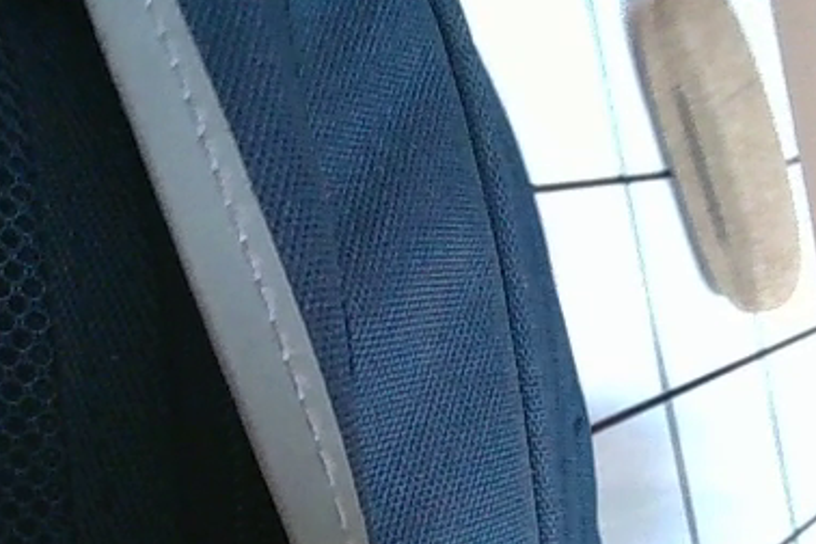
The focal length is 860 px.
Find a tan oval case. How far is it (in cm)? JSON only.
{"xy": [719, 141], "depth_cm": 38.5}
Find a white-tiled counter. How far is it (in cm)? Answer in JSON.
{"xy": [527, 44], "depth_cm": 34.8}
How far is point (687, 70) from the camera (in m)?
0.383
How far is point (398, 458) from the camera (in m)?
0.114
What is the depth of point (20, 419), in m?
0.091
